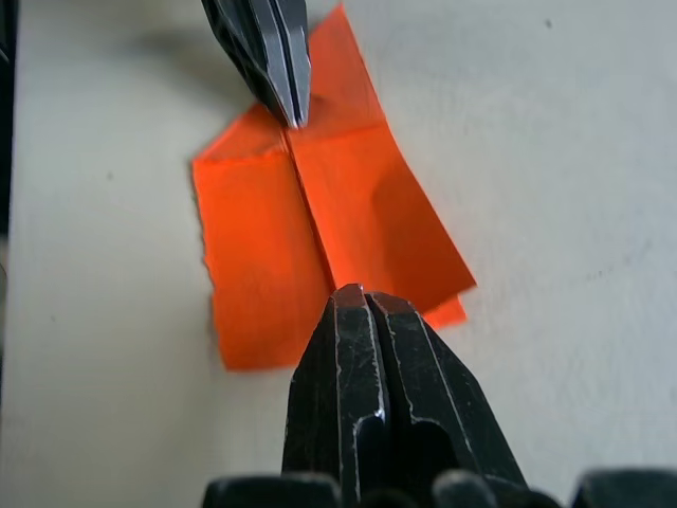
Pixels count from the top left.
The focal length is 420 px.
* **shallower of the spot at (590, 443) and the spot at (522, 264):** The spot at (590, 443)
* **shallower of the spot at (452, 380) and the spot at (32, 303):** The spot at (452, 380)
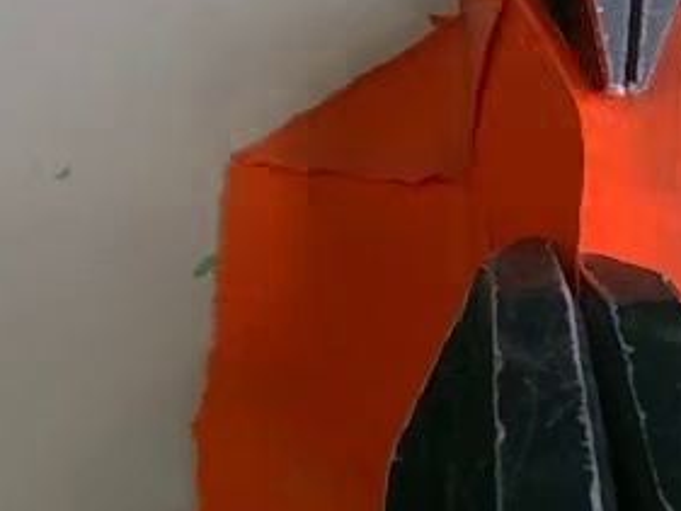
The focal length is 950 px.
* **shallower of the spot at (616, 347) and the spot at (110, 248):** The spot at (616, 347)
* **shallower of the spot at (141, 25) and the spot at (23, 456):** The spot at (23, 456)
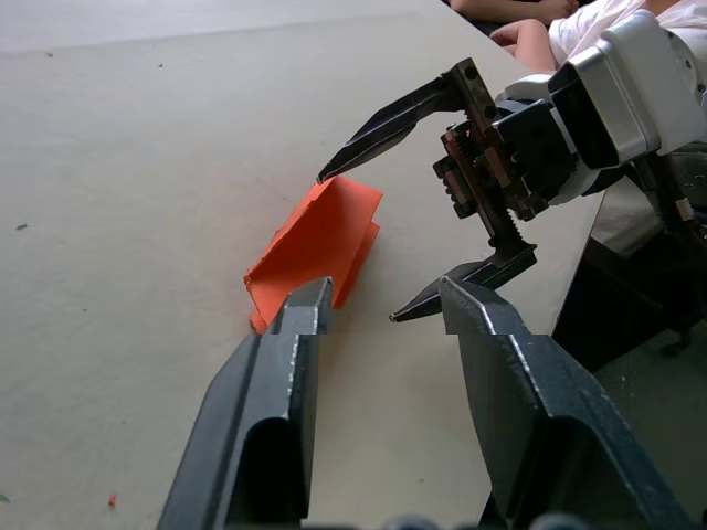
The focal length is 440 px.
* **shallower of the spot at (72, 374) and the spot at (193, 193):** The spot at (72, 374)
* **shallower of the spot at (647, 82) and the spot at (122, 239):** The spot at (647, 82)
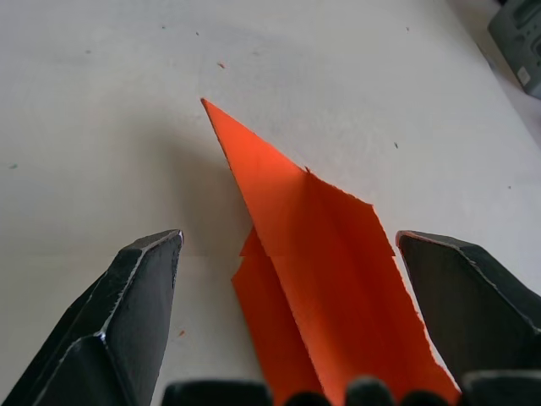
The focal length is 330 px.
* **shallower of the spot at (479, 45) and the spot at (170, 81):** The spot at (170, 81)
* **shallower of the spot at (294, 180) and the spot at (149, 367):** The spot at (149, 367)
